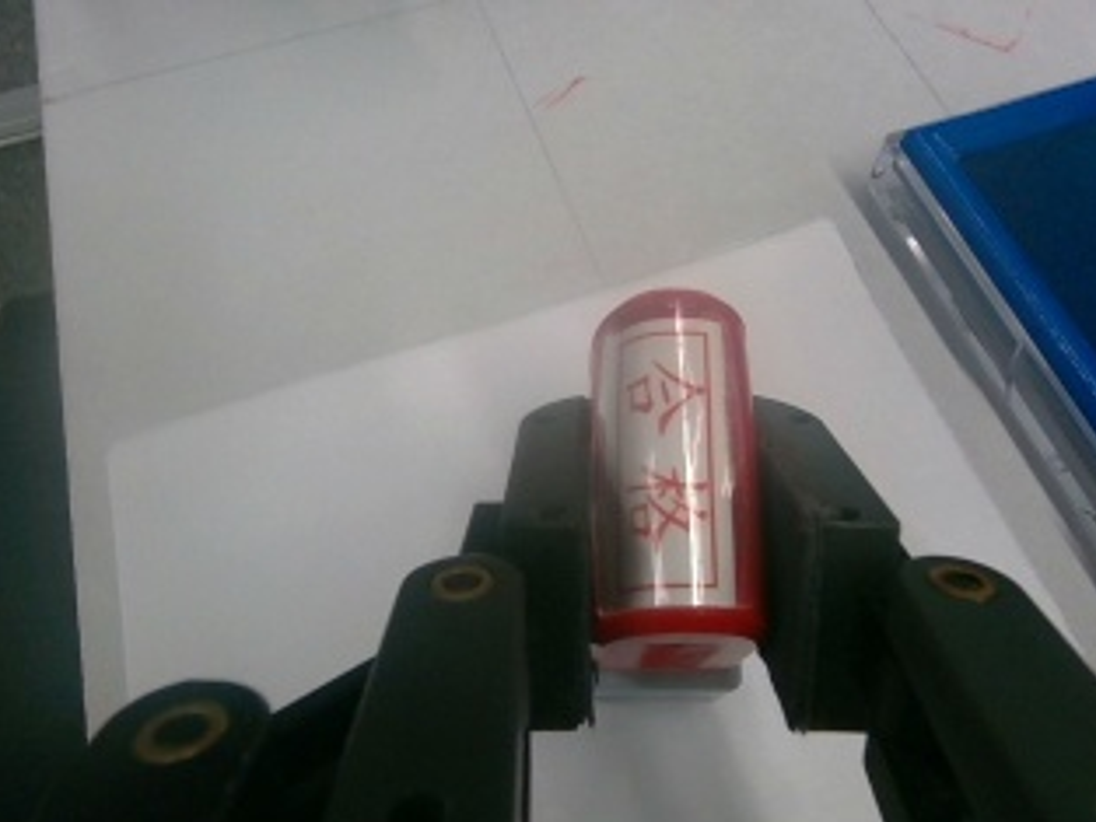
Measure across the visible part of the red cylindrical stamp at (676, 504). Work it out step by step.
Actual size ≈ 4.5 cm
Edge pixels: (671, 291), (680, 669)
Size in the image = √((680 − 671)² + (669 − 291)²) = 378 px
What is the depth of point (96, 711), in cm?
12.3
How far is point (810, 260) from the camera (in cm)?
15.5
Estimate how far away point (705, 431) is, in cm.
8.8
